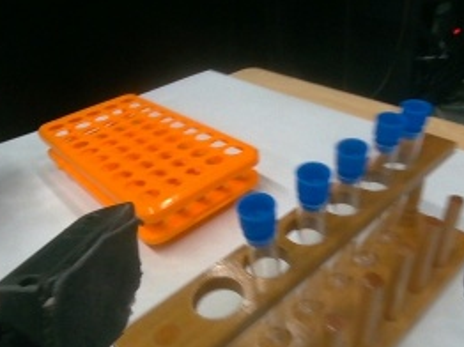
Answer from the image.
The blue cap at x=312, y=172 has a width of 0.013 m.
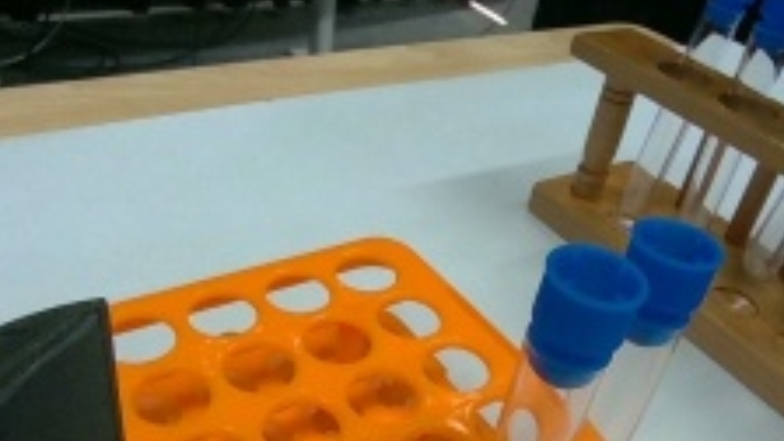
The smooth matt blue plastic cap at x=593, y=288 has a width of 0.015 m.
